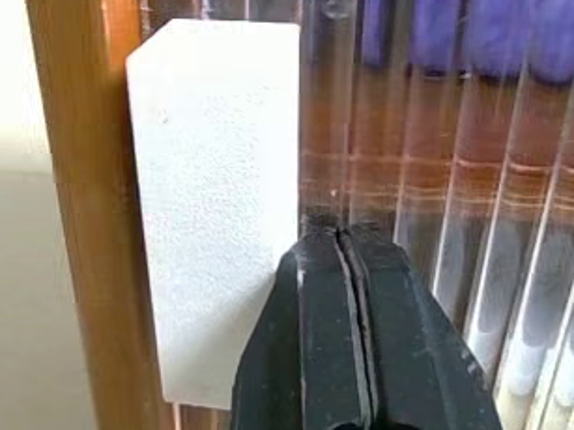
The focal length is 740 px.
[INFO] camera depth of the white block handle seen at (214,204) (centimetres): 10
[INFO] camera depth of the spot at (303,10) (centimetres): 11
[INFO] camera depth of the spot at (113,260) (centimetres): 11
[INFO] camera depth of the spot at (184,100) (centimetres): 9
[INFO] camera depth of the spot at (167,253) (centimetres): 10
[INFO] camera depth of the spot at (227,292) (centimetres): 10
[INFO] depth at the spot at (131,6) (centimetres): 10
